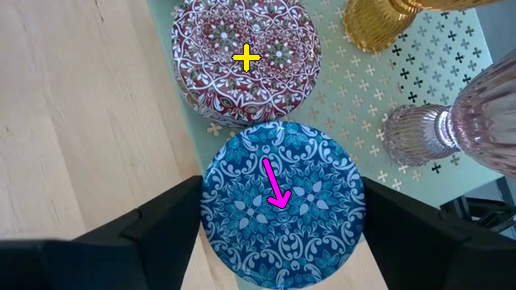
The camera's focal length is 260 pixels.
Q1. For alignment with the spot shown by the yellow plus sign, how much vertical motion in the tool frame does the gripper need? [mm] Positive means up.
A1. +52

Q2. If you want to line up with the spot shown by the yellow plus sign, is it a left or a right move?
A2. left

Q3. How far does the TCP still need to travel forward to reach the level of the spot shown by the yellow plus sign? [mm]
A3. 8

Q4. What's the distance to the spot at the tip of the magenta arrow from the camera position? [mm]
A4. 93

